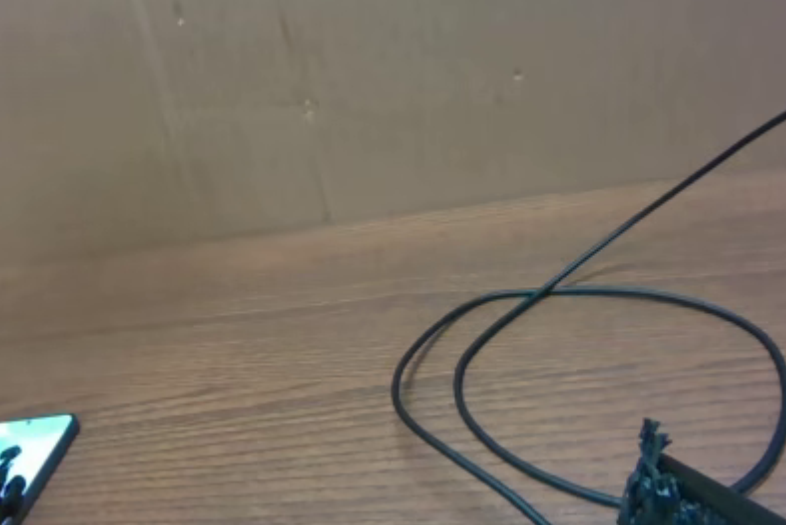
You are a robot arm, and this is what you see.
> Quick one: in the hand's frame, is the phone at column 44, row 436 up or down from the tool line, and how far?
The TCP, moving up or down in the gripper's frame to center on the phone at column 44, row 436, needs to go 22.1 cm down.
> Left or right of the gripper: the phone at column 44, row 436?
To reach the phone at column 44, row 436, the hand has to go left.
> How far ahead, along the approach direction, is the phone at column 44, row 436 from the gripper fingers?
Moving straight along its axis, the tool tip reaches the level of the phone at column 44, row 436 after 26.4 cm.
